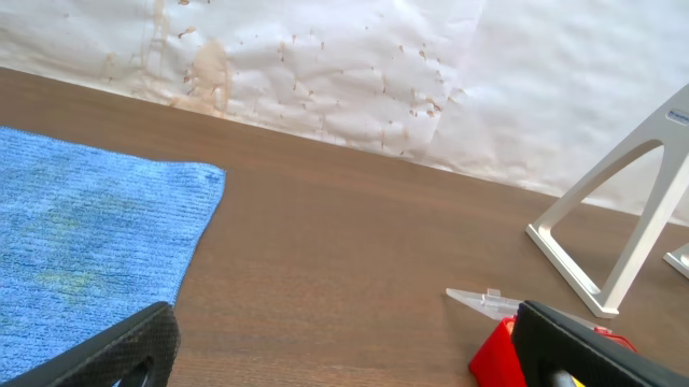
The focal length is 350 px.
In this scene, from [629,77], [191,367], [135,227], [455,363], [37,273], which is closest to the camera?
[191,367]

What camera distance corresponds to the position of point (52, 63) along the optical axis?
20.30 inches

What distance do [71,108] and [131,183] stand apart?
204 mm

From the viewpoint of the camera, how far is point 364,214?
0.45m

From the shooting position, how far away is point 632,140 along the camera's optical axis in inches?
16.01

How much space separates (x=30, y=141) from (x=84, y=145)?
48mm

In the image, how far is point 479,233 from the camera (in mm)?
497

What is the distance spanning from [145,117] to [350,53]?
321mm

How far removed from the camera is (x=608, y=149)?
2.212 ft

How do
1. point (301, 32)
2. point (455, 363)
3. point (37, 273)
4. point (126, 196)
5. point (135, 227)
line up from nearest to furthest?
point (37, 273) < point (455, 363) < point (135, 227) < point (126, 196) < point (301, 32)

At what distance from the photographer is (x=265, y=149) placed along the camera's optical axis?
524mm

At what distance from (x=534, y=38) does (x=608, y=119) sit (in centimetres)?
23.3

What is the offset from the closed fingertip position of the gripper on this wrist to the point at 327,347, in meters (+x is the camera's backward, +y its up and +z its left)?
(-0.181, -0.086, 0.009)

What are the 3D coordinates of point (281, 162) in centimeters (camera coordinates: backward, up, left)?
(-50.6, 4.6, 8.2)

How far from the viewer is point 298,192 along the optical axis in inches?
17.80

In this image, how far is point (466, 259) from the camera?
0.43 meters

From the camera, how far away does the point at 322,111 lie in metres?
0.59

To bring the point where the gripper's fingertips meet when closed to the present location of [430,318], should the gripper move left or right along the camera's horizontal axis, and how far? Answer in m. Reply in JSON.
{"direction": "right", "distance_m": 0.088}

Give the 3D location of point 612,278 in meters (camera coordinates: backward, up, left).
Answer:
(-0.405, -0.098, -0.320)

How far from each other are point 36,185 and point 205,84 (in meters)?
0.29

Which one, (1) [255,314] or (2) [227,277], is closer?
(1) [255,314]

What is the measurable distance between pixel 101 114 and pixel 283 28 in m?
0.28

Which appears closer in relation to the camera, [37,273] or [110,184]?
[37,273]

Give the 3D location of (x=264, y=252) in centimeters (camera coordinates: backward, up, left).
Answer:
(-34.6, -5.7, 7.3)

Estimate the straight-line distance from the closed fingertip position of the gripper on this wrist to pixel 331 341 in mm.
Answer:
204

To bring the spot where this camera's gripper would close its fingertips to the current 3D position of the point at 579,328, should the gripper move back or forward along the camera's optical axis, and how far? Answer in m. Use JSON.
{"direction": "back", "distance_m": 0.021}

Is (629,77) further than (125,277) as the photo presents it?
Yes
